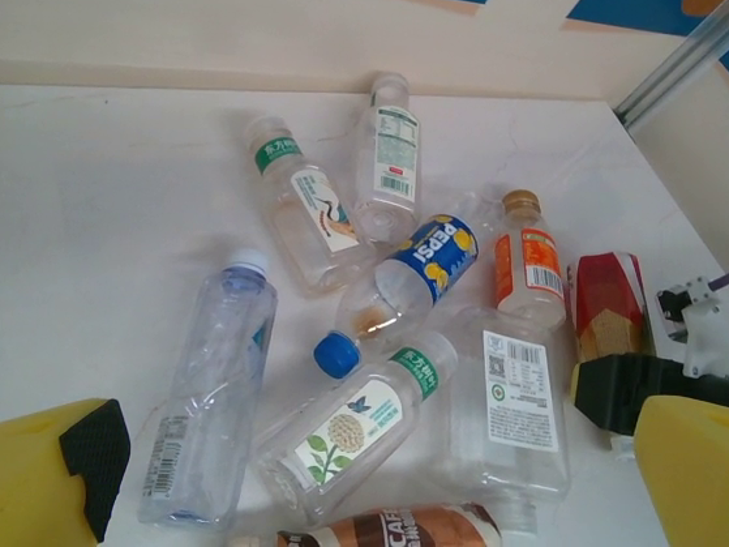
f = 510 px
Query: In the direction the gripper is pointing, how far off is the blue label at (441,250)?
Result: 30 cm.
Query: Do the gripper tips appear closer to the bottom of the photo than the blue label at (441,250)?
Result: Yes.
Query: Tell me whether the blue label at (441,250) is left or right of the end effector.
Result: Right.
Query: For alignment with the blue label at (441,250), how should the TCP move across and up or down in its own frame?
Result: 5 cm to the right / 12 cm down.
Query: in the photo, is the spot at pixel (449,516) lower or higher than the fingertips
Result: Lower.
